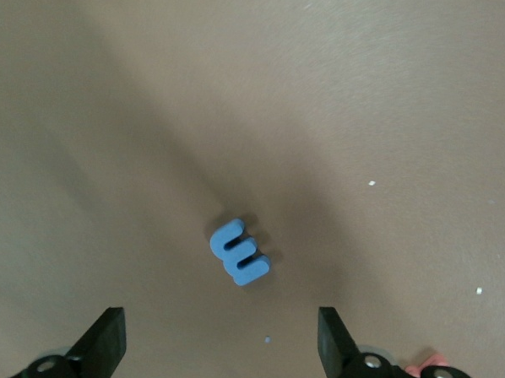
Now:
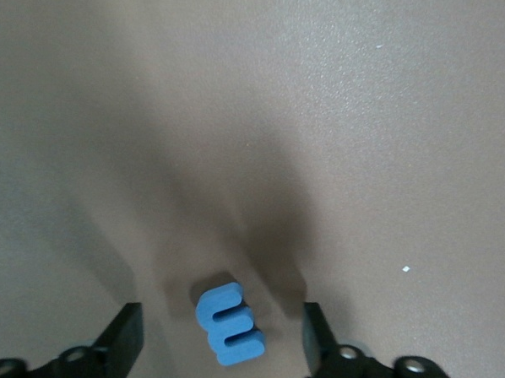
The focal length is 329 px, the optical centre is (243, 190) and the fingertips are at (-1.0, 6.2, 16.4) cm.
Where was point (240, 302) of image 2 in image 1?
[242, 232]
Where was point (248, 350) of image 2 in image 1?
[256, 270]
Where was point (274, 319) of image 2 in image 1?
[275, 244]
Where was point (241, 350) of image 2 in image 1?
[251, 271]
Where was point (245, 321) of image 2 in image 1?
[249, 246]
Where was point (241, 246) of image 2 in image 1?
[246, 193]
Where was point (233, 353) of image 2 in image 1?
[245, 274]
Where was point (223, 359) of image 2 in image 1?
[238, 280]
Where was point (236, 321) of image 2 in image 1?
[242, 247]
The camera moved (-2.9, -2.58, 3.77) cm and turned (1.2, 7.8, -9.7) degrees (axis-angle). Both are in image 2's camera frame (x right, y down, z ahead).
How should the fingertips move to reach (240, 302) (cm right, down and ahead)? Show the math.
Same point in image 1: (242, 232)
Lens distortion: small
Corrected for the turn = (242, 232) rotated by (-1.2, -7.8, 9.7) degrees = (189, 235)
Shift in y = 235 - 302 = -67 px
Pixels from centre = 235 - 190 = 45 px
Depth = (focal length · move down - pixels from centre · move ahead) / shift = (329 · (-2.58) - 45 · 3.77) / (-67) = (-848.82 - 169.65) / (-67) = -1018.47 / (-67) = 15.2 cm
Right of the camera = (x - centre x) · depth / focal length = (240 - 243) · 15.2 / 329 = -0.1 cm
Down from the camera = (y - centre y) · depth / focal length = (302 - 190) · 15.2 / 329 = 5.2 cm
Offset = (right, down, depth) - fingertips = (-0.1, 5.2, 15.2) - (-1.0, 6.2, 16.4) = (0.9, -1.0, -1.2) cm
If I closed now, would that point be between the fingertips? maybe
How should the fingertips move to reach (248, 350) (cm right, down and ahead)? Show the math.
Same point in image 1: (256, 270)
Lens distortion: small
Corrected for the turn = (256, 270) rotated by (-1.2, -7.8, 9.7) degrees = (197, 275)
Shift in y = 275 - 350 = -75 px
Pixels from centre = 275 - 190 = 85 px
Depth = (focal length · move down - pixels from centre · move ahead) / shift = (329 · (-2.58) - 85 · 3.77) / (-75) = (-848.82 - 320.45) / (-75) = -1169.27 / (-75) = 15.6 cm
Right of the camera = (x - centre x) · depth / focal length = (248 - 243) · 15.6 / 329 = 0.2 cm
Down from the camera = (y - centre y) · depth / focal length = (350 - 190) · 15.6 / 329 = 7.6 cm
Offset = (right, down, depth) - fingertips = (0.2, 7.6, 15.6) - (-1.0, 6.2, 16.4) = (1.2, 1.4, -0.8) cm
If I closed now, would that point be between the fingertips? maybe
